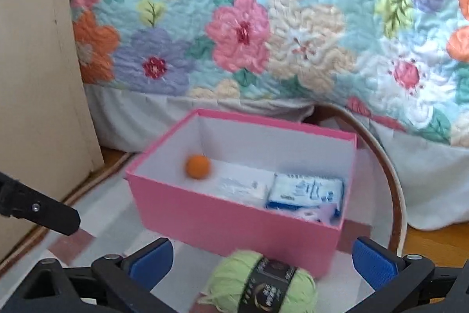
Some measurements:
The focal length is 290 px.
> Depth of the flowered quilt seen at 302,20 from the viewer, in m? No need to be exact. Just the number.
0.37
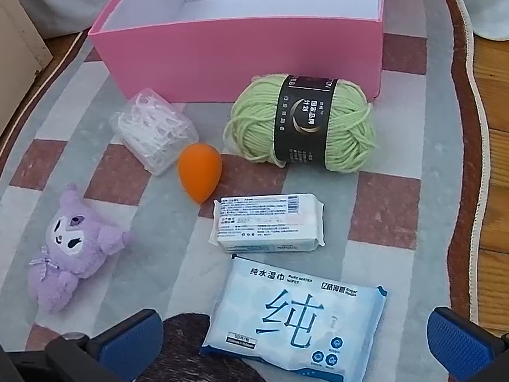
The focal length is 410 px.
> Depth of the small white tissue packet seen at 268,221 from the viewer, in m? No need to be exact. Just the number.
0.33
